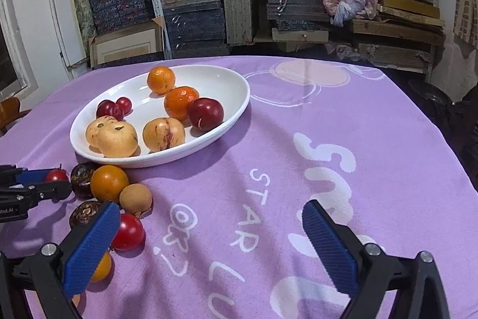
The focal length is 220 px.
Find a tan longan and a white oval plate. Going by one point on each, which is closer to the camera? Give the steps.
Tan longan: at (136, 198), depth ≈ 18.1 cm
White oval plate: at (236, 90), depth ≈ 30.8 cm
Compare the depths: 18.1 < 30.8
Answer: tan longan
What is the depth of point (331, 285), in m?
0.11
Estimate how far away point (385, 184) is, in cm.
16.7
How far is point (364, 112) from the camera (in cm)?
26.8
